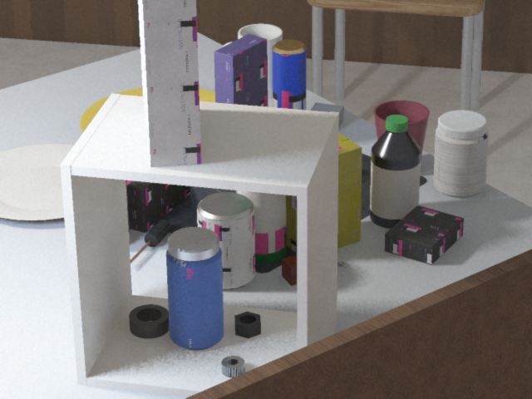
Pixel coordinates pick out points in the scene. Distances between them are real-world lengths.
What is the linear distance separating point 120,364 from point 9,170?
0.563 m

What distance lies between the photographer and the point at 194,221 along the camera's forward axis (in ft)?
7.660

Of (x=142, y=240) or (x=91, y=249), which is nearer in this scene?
(x=91, y=249)

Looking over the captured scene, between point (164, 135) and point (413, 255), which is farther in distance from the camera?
point (413, 255)

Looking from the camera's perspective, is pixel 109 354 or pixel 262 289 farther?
pixel 262 289

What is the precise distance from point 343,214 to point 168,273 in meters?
0.342

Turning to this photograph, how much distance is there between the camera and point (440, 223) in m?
2.265

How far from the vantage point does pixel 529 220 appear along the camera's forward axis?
2328 mm

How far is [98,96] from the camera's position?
106.90 inches

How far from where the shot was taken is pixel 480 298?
1.801m

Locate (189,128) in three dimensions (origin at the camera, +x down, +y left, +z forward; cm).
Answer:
(-7.8, 8.4, 182.0)

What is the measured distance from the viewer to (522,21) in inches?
187.29

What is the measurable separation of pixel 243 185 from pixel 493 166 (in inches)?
101.48

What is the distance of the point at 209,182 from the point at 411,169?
529mm

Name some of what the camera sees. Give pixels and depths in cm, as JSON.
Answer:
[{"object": "nut", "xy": [248, 324], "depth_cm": 204.5}]

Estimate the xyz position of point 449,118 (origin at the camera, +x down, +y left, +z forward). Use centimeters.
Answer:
(-11.6, -26.3, 237.2)

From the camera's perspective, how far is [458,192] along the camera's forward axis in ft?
7.807

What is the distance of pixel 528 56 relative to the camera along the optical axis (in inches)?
189.12
